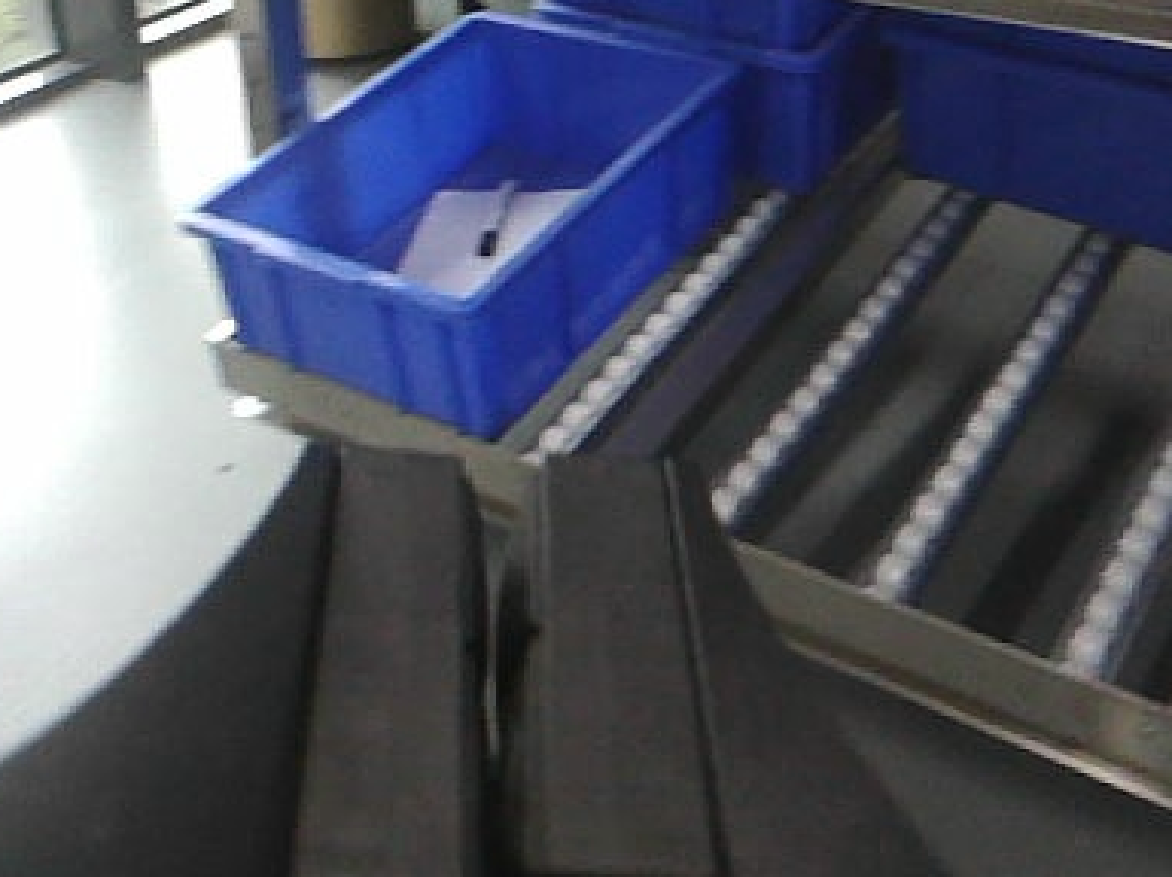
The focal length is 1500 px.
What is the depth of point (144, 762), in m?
0.08
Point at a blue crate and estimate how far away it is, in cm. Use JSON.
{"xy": [500, 102], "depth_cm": 170.3}
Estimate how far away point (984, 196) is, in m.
1.54
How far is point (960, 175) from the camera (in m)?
1.53
